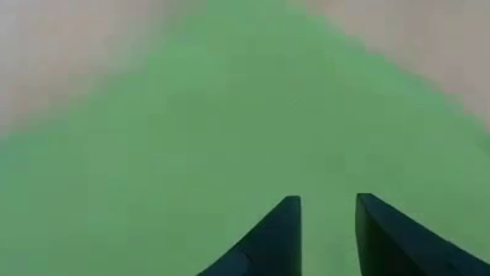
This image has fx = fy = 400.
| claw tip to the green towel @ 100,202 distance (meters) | 0.106 |
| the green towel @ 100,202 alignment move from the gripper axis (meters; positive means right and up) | (-0.089, -0.025) |
